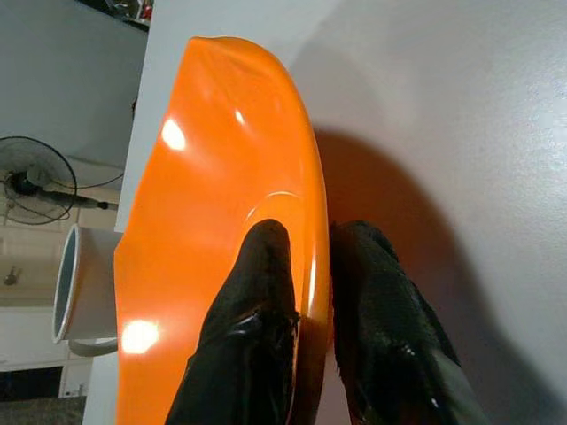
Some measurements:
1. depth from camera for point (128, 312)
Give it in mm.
About 229 millimetres
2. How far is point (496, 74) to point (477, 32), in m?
About 0.017 metres
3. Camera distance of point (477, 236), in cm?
About 9.8 centimetres
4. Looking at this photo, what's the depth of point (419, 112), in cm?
About 12.1 centimetres
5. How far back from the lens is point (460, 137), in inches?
About 4.2 inches
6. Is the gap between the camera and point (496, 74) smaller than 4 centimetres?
Nope
